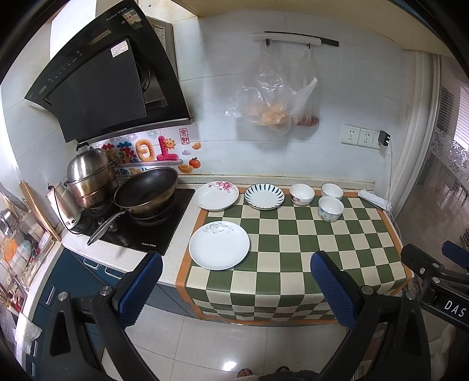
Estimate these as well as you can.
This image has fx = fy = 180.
need distance the blue-striped plate @ [261, 196] to the black gas stove @ [127, 233]
a. 39.4 cm b. 62.7 cm c. 99.6 cm
b.
Not the length, the width: how wide is the blue-striped plate?
a. 9.9 cm b. 18.1 cm
b.
